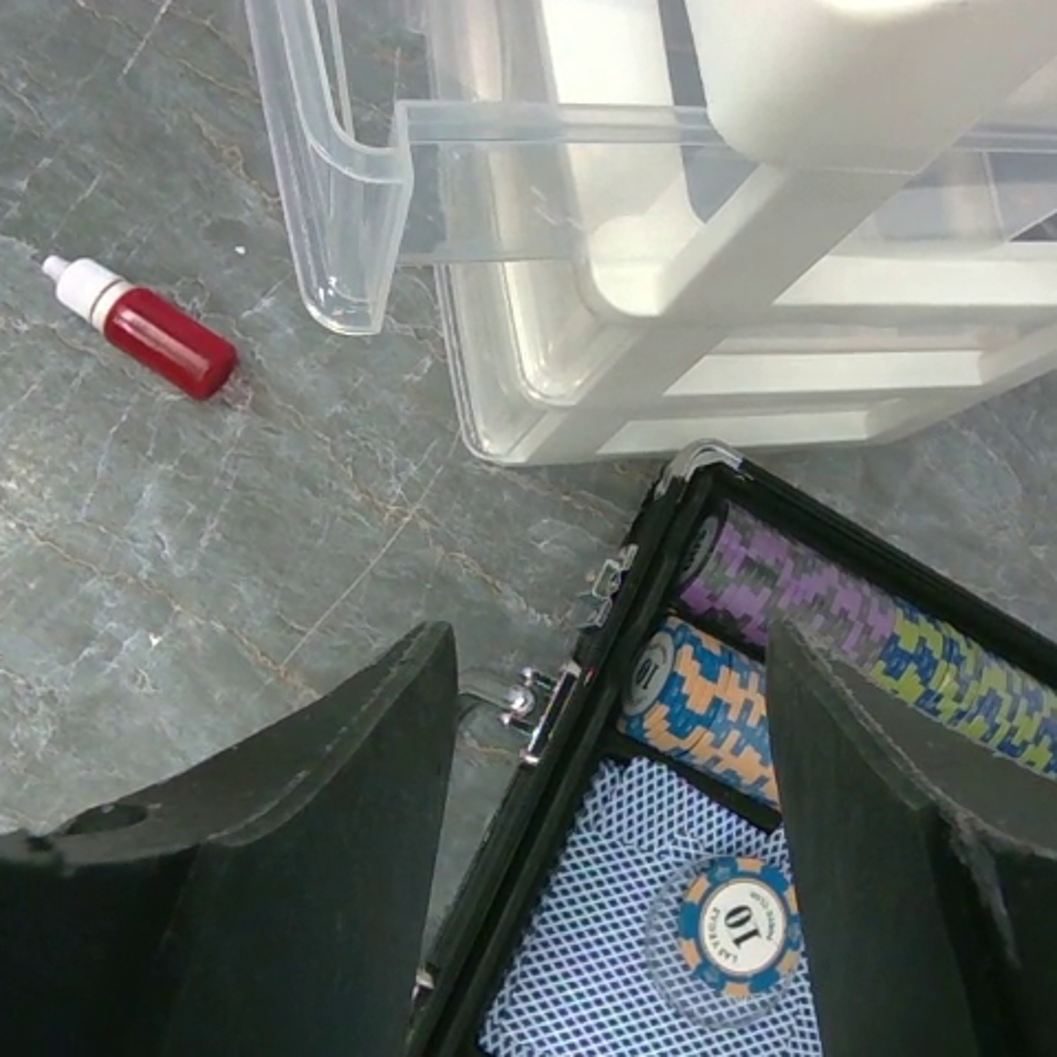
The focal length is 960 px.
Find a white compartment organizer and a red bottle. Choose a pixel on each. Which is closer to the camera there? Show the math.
White compartment organizer: at (835, 225), depth ≈ 16.7 cm
Red bottle: at (128, 313), depth ≈ 28.1 cm
Depths: 16.7 < 28.1
Closer to the camera: white compartment organizer
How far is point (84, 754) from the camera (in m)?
0.273
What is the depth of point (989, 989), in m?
0.061
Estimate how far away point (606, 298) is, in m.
0.197
